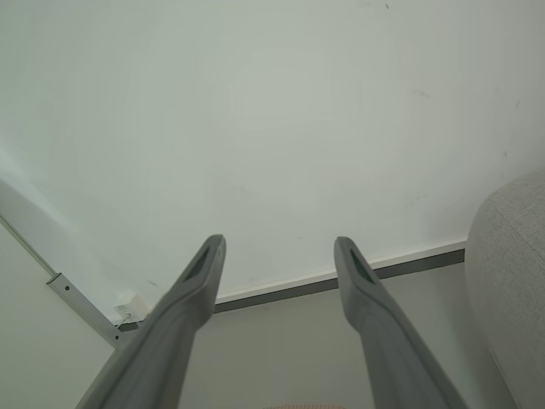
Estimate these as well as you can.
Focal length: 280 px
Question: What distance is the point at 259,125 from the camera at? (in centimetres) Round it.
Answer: around 61 centimetres

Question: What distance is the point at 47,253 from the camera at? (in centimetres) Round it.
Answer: around 95 centimetres

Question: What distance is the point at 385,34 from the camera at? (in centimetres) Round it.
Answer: around 49 centimetres

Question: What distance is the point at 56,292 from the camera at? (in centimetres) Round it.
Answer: around 77 centimetres

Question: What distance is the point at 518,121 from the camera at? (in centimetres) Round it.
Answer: around 50 centimetres

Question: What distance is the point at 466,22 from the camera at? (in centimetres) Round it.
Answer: around 46 centimetres

